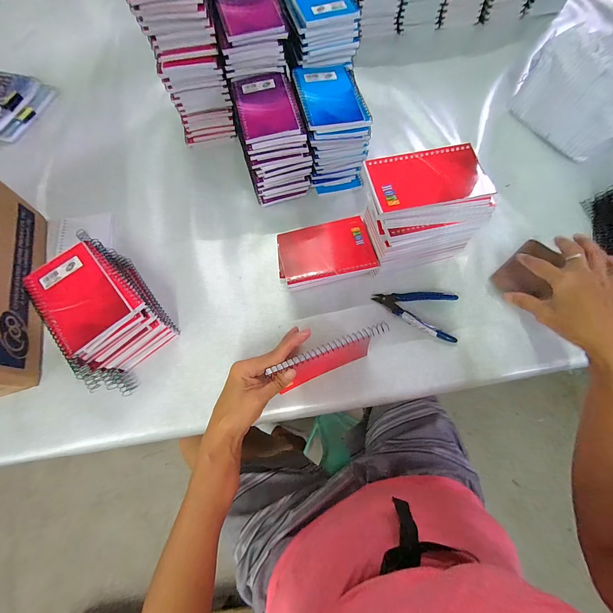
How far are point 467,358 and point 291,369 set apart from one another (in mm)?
248

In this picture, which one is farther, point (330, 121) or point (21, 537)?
point (21, 537)

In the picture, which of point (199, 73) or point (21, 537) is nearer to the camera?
point (199, 73)

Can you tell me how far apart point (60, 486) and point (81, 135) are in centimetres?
122.0

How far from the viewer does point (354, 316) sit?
1.390 feet

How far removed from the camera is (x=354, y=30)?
435mm

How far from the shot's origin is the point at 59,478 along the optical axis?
1.06 metres

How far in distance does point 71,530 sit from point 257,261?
1379 mm

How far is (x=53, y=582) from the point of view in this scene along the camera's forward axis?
103.1cm

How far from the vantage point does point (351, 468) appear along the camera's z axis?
1.572ft

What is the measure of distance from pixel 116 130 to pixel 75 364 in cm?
52.2

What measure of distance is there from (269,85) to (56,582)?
5.528 ft

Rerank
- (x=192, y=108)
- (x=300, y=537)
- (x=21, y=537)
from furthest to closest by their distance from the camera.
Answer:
(x=21, y=537) > (x=192, y=108) > (x=300, y=537)

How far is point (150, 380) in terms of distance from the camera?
1.281ft

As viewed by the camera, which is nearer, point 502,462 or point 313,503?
point 313,503

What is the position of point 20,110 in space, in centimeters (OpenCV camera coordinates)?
(-58.1, -39.8, 58.4)

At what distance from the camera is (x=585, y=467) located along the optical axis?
1.005 ft

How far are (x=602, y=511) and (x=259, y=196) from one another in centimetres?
58.4

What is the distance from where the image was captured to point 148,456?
1239 mm

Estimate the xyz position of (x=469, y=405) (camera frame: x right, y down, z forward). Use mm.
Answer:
(671, 408, 1180)

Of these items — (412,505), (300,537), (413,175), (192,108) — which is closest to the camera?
(413,175)

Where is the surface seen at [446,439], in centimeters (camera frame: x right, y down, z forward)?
(24.2, 22.9, 49.5)

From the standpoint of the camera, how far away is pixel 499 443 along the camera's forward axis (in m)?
1.08
